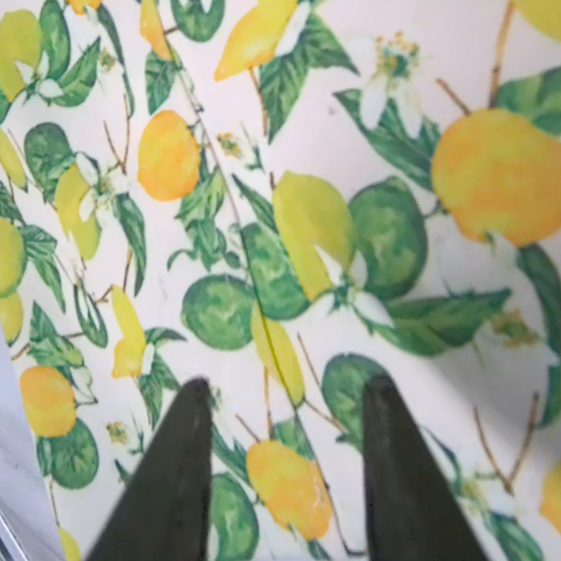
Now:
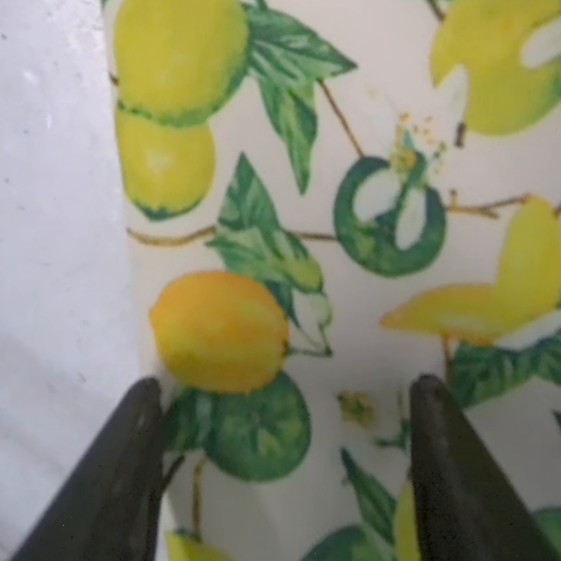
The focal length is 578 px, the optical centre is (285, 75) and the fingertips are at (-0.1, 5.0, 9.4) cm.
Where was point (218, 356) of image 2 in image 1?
[51, 413]
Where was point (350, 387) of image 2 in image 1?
[111, 420]
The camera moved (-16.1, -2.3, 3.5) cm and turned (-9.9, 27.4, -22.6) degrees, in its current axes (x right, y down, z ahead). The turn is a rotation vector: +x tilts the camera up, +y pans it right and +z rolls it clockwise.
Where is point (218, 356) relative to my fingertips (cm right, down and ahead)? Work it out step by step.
In image 1: (51, 413)
Lens distortion: small
Without the rotation = (51, 413) rotated by (9.9, -27.4, 22.6) degrees = (-500, 193)
Disparity in x = -500 − 218 = -718 px
Pixels from centre = -500 − 285 = -785 px
Depth = (focal length × move right − pixels from centre × move ahead) / disparity = (578 × (-16.1) − (-785) × 3.5) / (-718) = (-9305.8 − (-2747.5)) / (-718) = -6558.3 / (-718) = 9.1 cm
Right of the camera ≈ -1.1 cm
Down from the camera ≈ 4.2 cm
From the fingertips = (right, down, depth) − fingertips = (-1.1, 4.2, 9.1) − (-0.1, 5.0, 9.4) = (-1.0, -0.8, -0.3) cm
Between the fingers? yes
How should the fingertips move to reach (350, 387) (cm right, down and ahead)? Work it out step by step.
In image 1: (111, 420)
Lens distortion: small
Without the rotation = (111, 420) rotated by (9.9, -27.4, 22.6) degrees = (-389, 219)
Disparity in x = -389 − 350 = -739 px
Pixels from centre = -389 − 285 = -674 px
Depth = (focal length × move right − pixels from centre × move ahead) / disparity = (578 × (-16.1) − (-674) × 3.5) / (-739) = (-9305.8 − (-2359)) / (-739) = -6946.8 / (-739) = 9.4 cm
Right of the camera ≈ 1.1 cm
Down from the camera ≈ 4.8 cm
From the fingertips = (right, down, depth) − fingertips = (1.1, 4.8, 9.4) − (-0.1, 5.0, 9.4) = (1.2, -0.2, 0.0) cm
Between the fingers? yes
